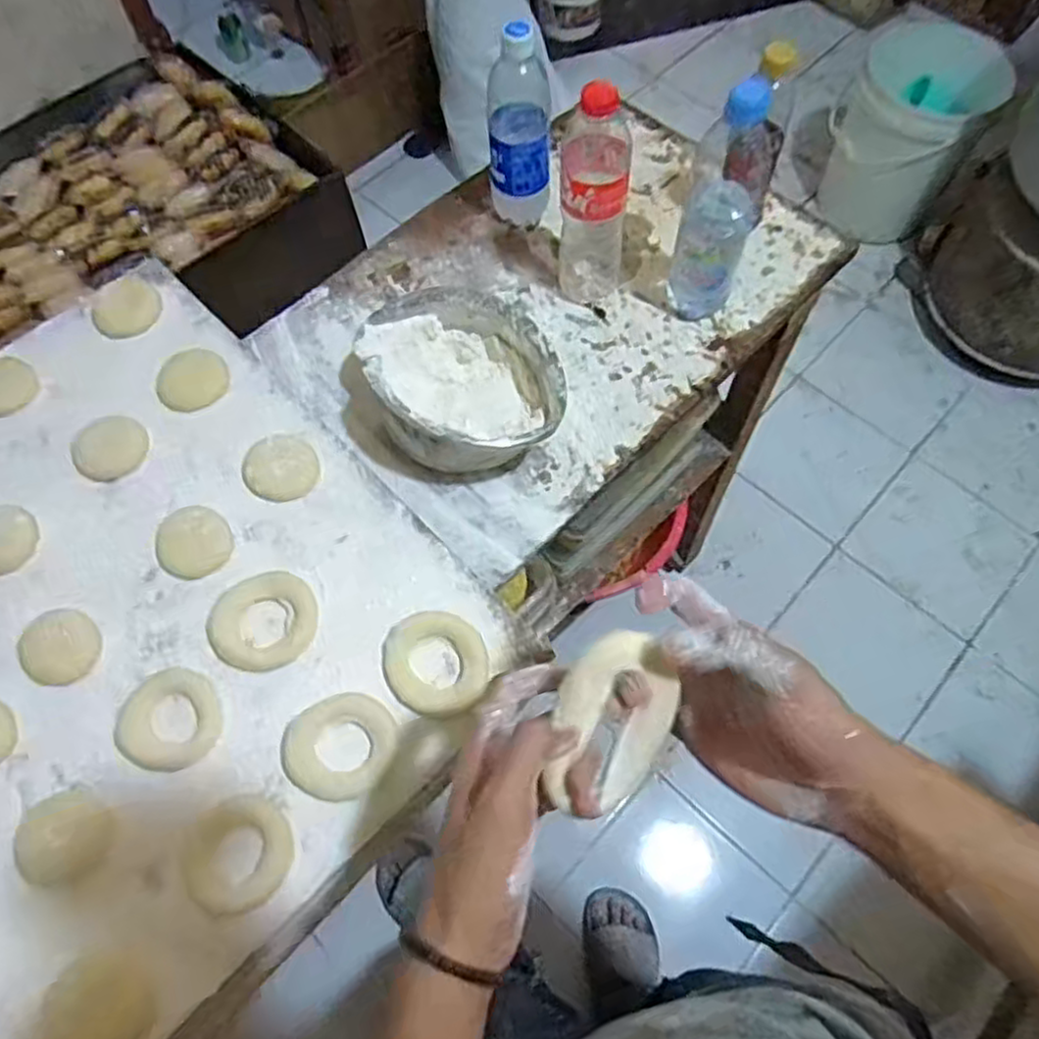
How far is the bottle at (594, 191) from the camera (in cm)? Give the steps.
Opposite edges: (597, 79), (594, 303)
Real size ≈ 21.8 cm
Size in pixels = √((597 − 594)² + (303 − 79)²) = 224 px
Focal length ≈ 740 px
Distance from the camera = focal length × real size ÷ size in pixels = 740 × 21.8 ÷ 224 = 72.0 cm
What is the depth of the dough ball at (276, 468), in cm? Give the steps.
Opposite edges: (241, 468), (321, 468)
Real size ≈ 6.8 cm
Size in pixels = 321 − 241 = 80 px
Distance from the camera = focal length × real size ÷ size in pixels = 740 × 6.8 ÷ 80 = 62.9 cm
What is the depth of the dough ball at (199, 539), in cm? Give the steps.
Opposite edges: (154, 543), (234, 543)
Real size ≈ 6.4 cm
Size in pixels = 234 − 154 = 80 px
Distance from the camera = focal length × real size ÷ size in pixels = 740 × 6.4 ÷ 80 = 59.2 cm
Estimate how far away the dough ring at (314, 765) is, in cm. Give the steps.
Opposite edges: (281, 745), (397, 745)
Real size ≈ 8.5 cm
Size in pixels = 397 − 281 = 116 px
Distance from the camera = focal length × real size ÷ size in pixels = 740 × 8.5 ÷ 116 = 54.2 cm
